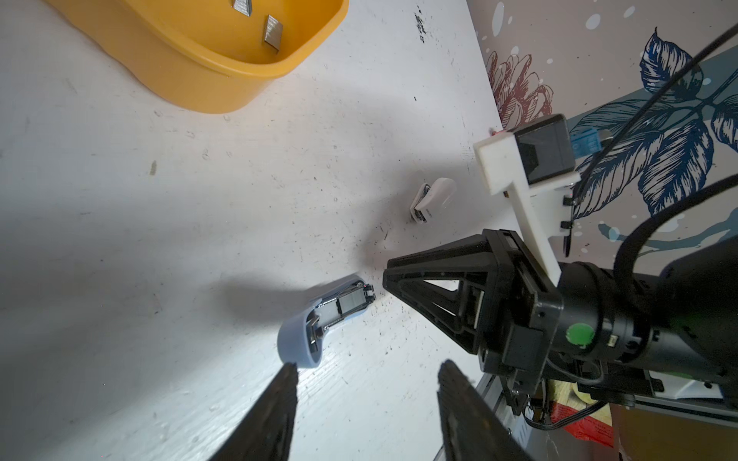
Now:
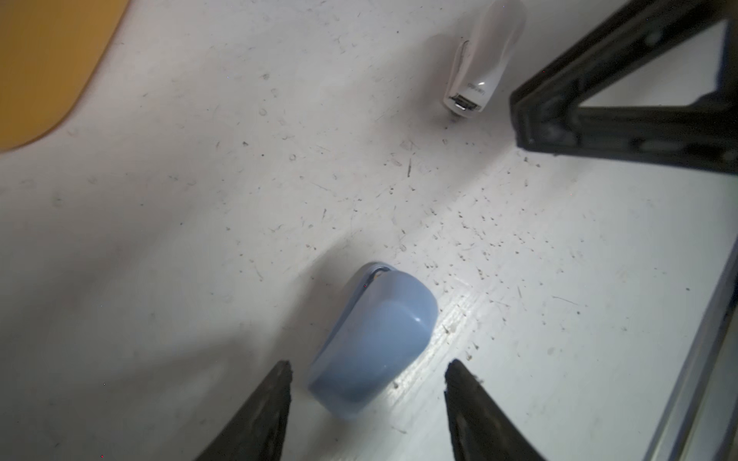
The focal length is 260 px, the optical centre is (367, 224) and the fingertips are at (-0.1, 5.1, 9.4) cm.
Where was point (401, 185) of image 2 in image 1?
[380, 243]
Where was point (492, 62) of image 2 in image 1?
[438, 204]
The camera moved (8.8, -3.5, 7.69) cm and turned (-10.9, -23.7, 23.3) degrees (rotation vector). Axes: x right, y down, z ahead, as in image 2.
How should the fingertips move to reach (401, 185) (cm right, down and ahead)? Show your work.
Same point in image 1: (380, 243)
Lens distortion: small
Corrected for the turn = (380, 243) rotated by (10.9, 23.7, -23.3) degrees = (491, 162)
Disparity in x = 491 - 401 = 90 px
Pixels from centre = 491 - 367 = 124 px
Depth = (focal length · move right - pixels from centre · move ahead) / disparity = (260 · 8.8 - 124 · 7.69) / 90 = (2288 - 953.56) / 90 = 1334.44 / 90 = 14.8 cm
Right of the camera = (x - centre x) · depth / focal length = (401 - 367) · 14.8 / 260 = 1.9 cm
Down from the camera = (y - centre y) · depth / focal length = (185 - 224) · 14.8 / 260 = -2.2 cm
Offset = (right, down, depth) - fingertips = (1.9, -2.2, 14.8) - (-0.1, 5.1, 9.4) = (2.0, -7.3, 5.4) cm
Would closing now pinch that exact spot? no
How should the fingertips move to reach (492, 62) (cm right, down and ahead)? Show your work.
Same point in image 1: (438, 204)
Lens distortion: small
Corrected for the turn = (438, 204) rotated by (10.9, 23.7, -23.3) degrees = (550, 82)
Disparity in x = 550 - 492 = 58 px
Pixels from centre = 550 - 367 = 183 px
Depth = (focal length · move right - pixels from centre · move ahead) / disparity = (260 · 8.8 - 183 · 7.69) / 58 = (2288 - 1407.27) / 58 = 880.73 / 58 = 15.2 cm
Right of the camera ≈ 7.3 cm
Down from the camera ≈ -8.9 cm
Offset = (right, down, depth) - fingertips = (7.3, -8.9, 15.2) - (-0.1, 5.1, 9.4) = (7.4, -14.0, 5.8) cm
Would closing now pinch that exact spot? no
